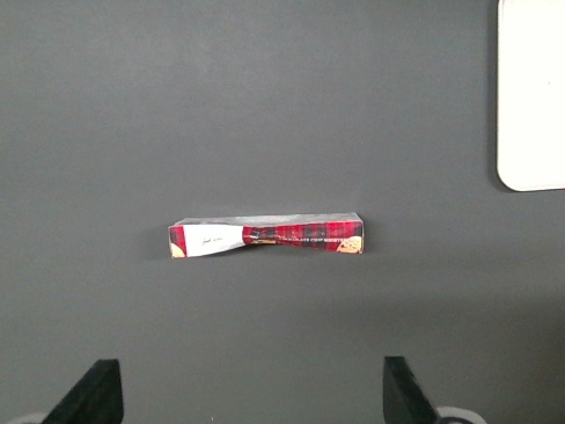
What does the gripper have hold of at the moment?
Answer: Nothing
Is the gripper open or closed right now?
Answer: The gripper is open, with its two fingers wide apart.
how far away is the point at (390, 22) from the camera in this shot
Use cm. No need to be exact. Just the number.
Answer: 57
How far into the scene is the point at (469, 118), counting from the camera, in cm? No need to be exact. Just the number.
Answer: 58
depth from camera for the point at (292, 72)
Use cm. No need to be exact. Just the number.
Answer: 58
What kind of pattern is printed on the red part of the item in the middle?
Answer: A plaid or tartan pattern
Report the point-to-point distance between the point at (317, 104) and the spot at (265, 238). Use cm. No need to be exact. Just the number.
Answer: 19
